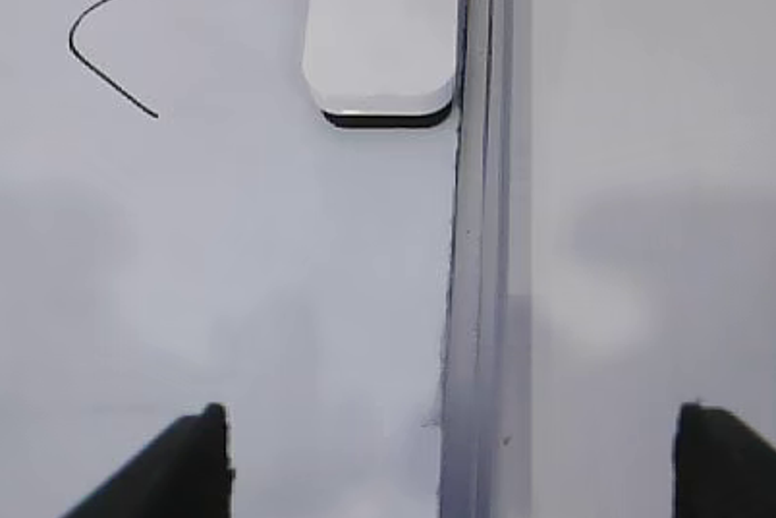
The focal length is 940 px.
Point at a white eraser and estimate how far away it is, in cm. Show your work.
Location: (381, 62)
Edge pixels: (309, 5), (460, 11)
Span in pixels = √((460 - 309)² + (11 - 5)²) = 151 px
Real span ≈ 6.3 cm
Depth = focal length · real span / span in pixels = 940 · 6.3 / 151 = 39.2 cm
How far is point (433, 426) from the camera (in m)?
0.320
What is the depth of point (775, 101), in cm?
40.8
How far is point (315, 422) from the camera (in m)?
0.319
